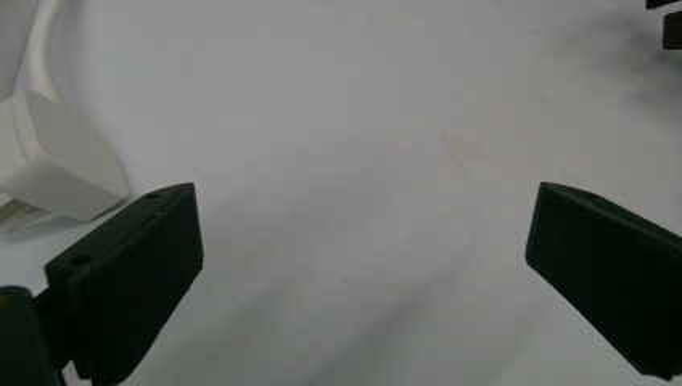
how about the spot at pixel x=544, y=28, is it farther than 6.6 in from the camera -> yes
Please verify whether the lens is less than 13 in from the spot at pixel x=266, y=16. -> yes
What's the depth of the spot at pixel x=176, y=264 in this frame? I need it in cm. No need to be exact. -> 8 cm
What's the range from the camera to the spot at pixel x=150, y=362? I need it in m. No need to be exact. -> 0.10 m
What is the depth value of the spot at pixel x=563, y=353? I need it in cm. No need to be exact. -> 13 cm
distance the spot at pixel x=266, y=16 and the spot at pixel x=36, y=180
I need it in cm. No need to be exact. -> 16 cm
